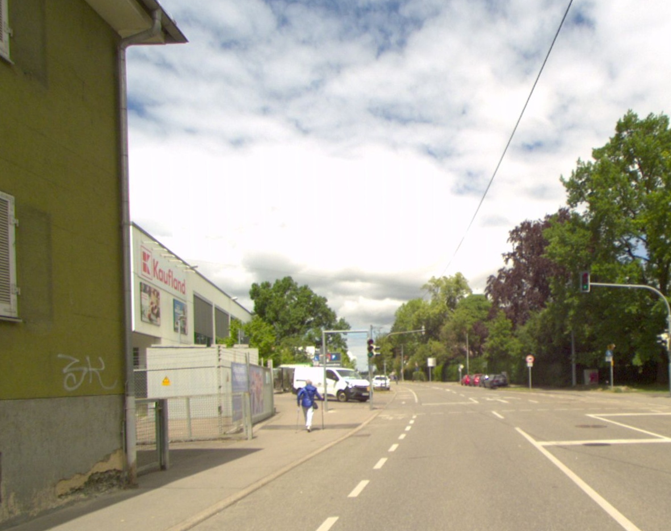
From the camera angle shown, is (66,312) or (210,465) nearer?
(66,312)

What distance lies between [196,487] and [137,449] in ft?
3.42

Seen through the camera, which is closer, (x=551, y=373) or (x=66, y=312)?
(x=66, y=312)

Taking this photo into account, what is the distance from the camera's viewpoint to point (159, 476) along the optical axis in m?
8.90

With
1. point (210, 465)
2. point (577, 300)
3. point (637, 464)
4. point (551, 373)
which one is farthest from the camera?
point (551, 373)

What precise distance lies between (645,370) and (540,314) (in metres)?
11.2

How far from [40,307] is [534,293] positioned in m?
53.3

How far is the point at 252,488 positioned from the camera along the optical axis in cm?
787

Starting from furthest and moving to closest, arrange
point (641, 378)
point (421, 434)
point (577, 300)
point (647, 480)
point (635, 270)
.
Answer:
1. point (641, 378)
2. point (577, 300)
3. point (635, 270)
4. point (421, 434)
5. point (647, 480)

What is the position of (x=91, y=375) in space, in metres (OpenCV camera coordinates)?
(-3.00, 1.49, 7.47)

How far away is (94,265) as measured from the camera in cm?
790

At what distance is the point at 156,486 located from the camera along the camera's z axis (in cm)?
837

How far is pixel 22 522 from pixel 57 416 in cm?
122

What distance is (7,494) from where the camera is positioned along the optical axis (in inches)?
236

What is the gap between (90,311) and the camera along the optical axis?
25.1ft

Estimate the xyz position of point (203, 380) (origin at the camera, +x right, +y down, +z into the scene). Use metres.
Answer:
(-5.13, 4.87, 22.82)

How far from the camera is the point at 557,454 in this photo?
8.78 metres

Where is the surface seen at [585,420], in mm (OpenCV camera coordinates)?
(7839, 4677, 14370)

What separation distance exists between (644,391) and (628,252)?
35.9 feet

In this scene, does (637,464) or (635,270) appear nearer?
(637,464)

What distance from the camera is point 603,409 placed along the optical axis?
58.2 ft

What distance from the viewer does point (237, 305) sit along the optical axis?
7020cm

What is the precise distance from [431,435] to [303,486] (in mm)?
6210
